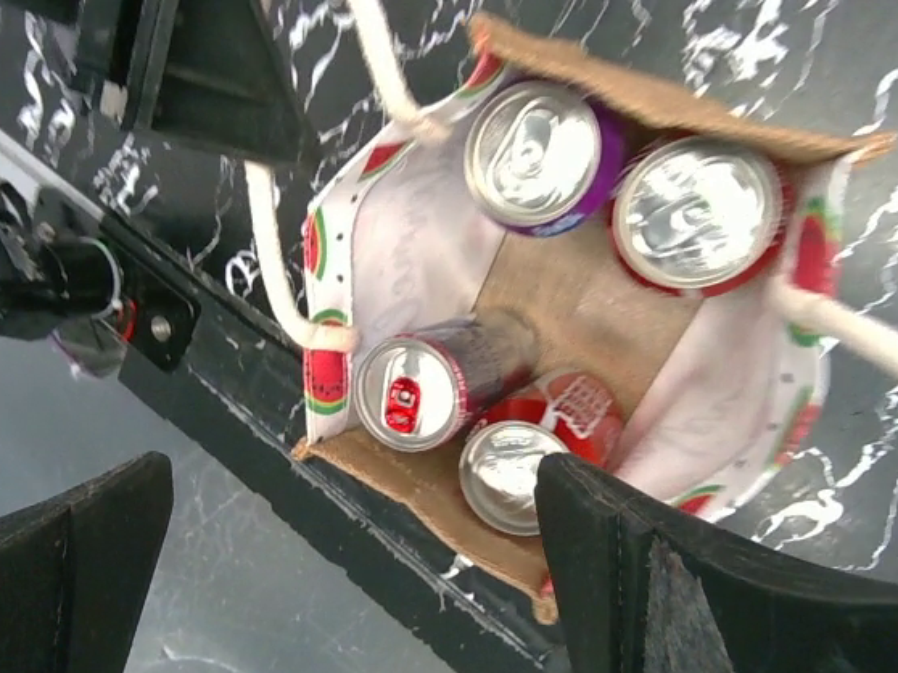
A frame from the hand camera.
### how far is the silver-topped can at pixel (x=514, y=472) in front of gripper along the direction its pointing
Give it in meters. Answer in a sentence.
The forward distance from the fingertips along the gripper's axis to the silver-topped can at pixel (x=514, y=472) is 0.069m.

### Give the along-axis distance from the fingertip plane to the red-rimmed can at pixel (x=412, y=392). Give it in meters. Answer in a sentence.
The along-axis distance from the fingertips to the red-rimmed can at pixel (x=412, y=392) works out to 0.094m.

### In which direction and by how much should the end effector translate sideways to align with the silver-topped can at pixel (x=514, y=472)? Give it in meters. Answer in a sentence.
The horizontal offset in the image from the tool tip to the silver-topped can at pixel (x=514, y=472) is 0.065m right.

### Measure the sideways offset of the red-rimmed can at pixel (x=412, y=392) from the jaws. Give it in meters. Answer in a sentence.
The left/right gap between the gripper fingers and the red-rimmed can at pixel (x=412, y=392) measures 0.020m right.

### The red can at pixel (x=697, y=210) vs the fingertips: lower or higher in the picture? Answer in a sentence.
The red can at pixel (x=697, y=210) is higher in the picture.

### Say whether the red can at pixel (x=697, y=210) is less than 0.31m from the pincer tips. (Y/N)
Y

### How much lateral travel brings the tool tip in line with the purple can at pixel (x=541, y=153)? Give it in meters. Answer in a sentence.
The side offset from the fingertips to the purple can at pixel (x=541, y=153) works out to 0.071m right.

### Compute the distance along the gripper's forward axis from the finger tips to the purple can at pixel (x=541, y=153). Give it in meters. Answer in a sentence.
Along the gripper's pointing direction, the purple can at pixel (x=541, y=153) lies ahead of the fingertips by 0.147m.

